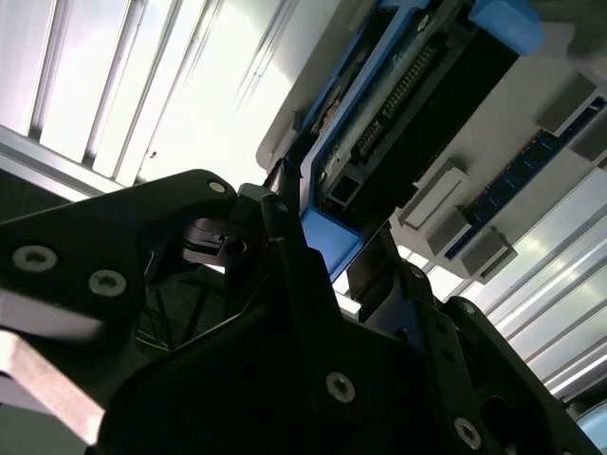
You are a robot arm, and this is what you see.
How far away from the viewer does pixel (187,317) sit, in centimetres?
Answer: Approximately 141.2 centimetres.
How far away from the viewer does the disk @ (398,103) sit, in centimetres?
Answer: Approximately 10.4 centimetres.
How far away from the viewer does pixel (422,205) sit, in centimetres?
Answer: Approximately 27.4 centimetres.
